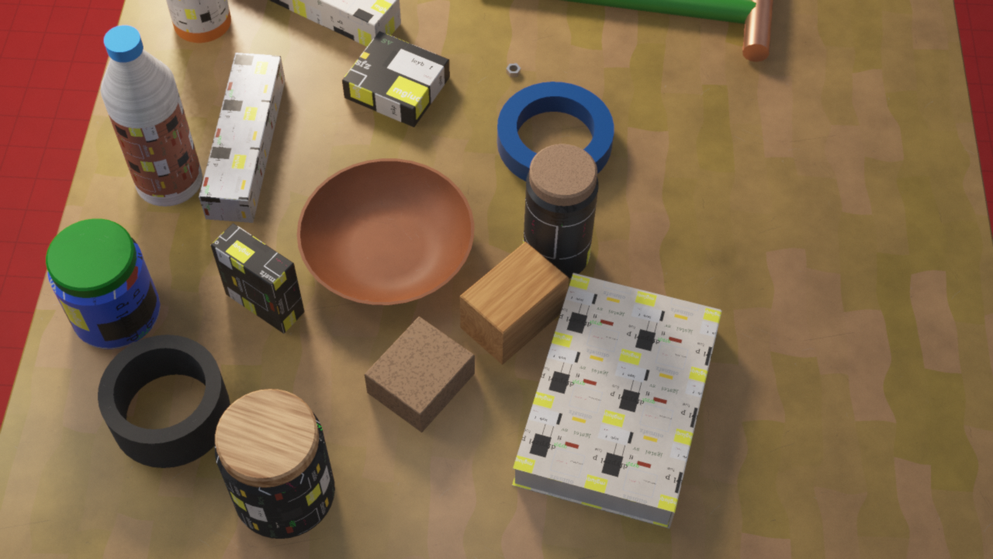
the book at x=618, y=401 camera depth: 111.7 cm
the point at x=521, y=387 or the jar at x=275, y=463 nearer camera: the jar at x=275, y=463
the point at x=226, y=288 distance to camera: 119.5 cm
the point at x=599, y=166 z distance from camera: 127.8 cm
